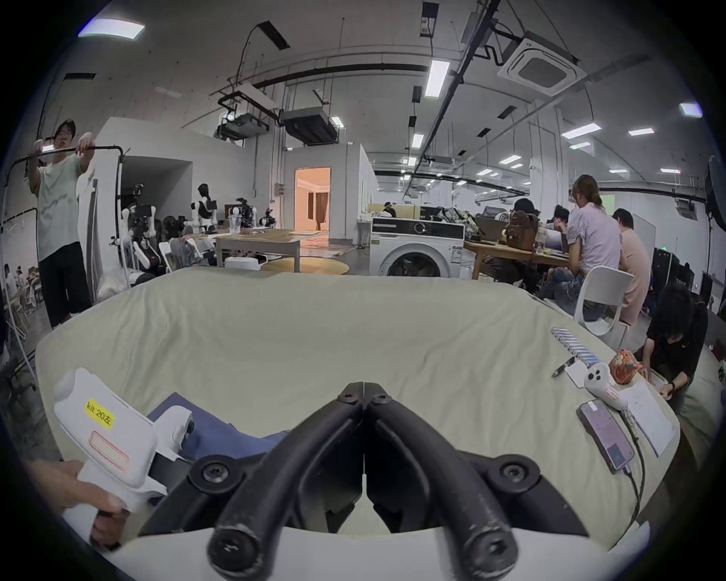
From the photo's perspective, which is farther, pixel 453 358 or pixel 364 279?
pixel 364 279

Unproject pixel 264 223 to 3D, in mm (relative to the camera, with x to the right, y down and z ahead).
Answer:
(-1701, -1166, 3366)

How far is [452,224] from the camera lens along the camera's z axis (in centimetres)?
119.8

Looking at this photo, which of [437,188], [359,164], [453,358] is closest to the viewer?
[453,358]

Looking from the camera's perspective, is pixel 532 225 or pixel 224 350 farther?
pixel 532 225

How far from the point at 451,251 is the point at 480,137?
8.755m

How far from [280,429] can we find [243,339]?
0.853 feet

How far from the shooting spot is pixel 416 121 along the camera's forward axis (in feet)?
20.164

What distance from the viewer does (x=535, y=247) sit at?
3.608 feet

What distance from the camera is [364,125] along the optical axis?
6.474 meters

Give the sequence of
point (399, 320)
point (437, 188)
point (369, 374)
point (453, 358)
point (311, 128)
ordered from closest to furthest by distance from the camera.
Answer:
point (369, 374)
point (453, 358)
point (399, 320)
point (311, 128)
point (437, 188)

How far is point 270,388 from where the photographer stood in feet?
0.995

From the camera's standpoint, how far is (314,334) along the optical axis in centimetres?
47.6

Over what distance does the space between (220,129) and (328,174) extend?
3422 millimetres

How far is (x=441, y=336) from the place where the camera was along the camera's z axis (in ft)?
1.583

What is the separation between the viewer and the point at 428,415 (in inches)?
10.54

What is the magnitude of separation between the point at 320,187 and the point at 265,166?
1.764 m

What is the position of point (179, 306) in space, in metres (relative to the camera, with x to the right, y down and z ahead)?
(-0.603, 0.053, 0.541)

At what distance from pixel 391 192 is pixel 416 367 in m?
7.775

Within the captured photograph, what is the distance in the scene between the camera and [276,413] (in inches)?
10.15

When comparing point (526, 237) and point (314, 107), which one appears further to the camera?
point (314, 107)

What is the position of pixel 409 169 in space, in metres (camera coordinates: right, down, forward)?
(1.729, -4.512, 7.072)

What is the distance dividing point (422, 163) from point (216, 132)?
22.473ft
